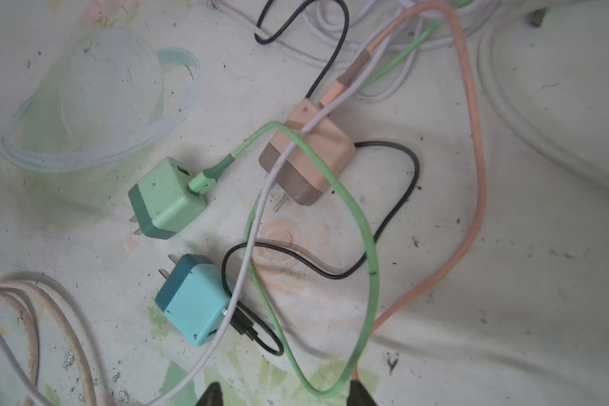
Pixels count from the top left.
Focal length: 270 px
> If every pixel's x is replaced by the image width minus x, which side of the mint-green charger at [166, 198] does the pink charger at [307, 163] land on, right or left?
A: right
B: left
B: left
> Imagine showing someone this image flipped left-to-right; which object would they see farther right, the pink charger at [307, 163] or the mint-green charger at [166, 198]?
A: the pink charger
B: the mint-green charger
B: the mint-green charger
